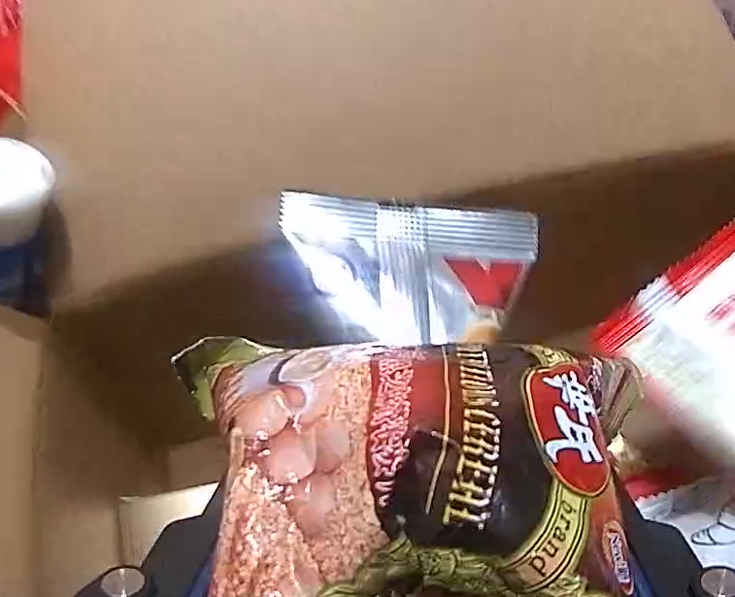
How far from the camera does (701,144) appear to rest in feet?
0.532

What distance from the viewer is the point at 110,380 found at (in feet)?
0.567

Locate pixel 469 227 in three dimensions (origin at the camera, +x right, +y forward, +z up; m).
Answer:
(0.026, 0.152, 0.018)

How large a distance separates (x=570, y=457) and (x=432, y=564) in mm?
25

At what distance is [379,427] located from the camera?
8.0 cm

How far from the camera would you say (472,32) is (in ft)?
0.518

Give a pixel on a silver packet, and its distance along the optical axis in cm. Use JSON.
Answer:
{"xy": [410, 263], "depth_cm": 14.5}

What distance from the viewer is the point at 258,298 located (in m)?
0.164

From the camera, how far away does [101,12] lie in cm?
15.2

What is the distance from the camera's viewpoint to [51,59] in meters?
0.150

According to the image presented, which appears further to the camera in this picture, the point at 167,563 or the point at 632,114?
the point at 632,114

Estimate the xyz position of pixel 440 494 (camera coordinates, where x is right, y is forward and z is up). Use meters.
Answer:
(0.009, 0.072, -0.025)

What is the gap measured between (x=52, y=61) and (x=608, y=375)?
170mm

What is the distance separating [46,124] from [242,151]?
0.201ft

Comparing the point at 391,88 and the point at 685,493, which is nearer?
the point at 685,493

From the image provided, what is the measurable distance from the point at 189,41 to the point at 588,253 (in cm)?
14.1

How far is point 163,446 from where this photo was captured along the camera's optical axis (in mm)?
209

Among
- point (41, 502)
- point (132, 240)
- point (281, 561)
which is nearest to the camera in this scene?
point (281, 561)
